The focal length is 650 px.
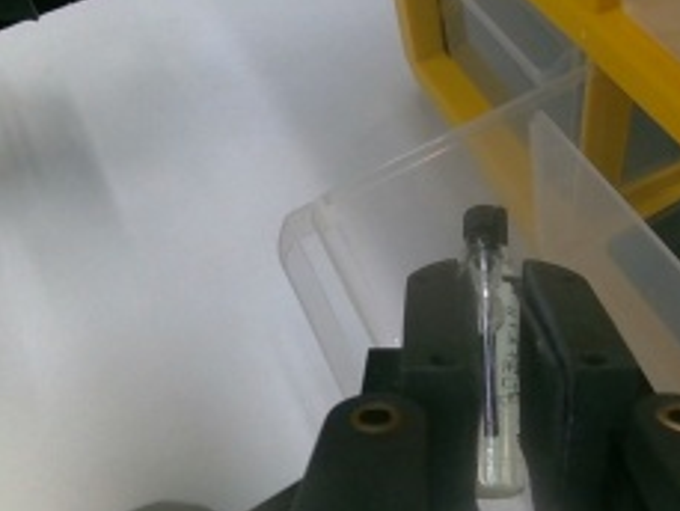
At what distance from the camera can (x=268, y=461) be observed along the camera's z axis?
24.3 cm

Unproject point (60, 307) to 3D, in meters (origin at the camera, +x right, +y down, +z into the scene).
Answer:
(-0.124, 0.024, 0.310)

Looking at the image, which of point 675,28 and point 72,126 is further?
point 72,126

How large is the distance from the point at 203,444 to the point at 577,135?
17.7cm

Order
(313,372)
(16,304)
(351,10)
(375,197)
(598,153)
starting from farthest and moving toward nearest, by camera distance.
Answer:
(351,10)
(16,304)
(313,372)
(598,153)
(375,197)

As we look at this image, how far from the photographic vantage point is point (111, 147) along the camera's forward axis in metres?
0.365

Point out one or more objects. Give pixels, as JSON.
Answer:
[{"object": "small glass vial", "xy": [491, 366]}]

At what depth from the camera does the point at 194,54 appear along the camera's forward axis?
39.2 centimetres

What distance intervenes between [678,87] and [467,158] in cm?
5.7

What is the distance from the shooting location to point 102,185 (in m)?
0.349

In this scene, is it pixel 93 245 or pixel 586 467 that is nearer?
pixel 586 467

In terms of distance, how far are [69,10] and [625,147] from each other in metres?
0.383

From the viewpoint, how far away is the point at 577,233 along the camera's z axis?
179mm

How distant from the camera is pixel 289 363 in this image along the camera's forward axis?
10.35 inches

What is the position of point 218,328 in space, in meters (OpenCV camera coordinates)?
(-0.050, 0.031, 0.282)

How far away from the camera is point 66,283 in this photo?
0.318 metres

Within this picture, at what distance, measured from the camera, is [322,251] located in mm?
156

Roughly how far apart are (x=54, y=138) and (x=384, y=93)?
0.604ft
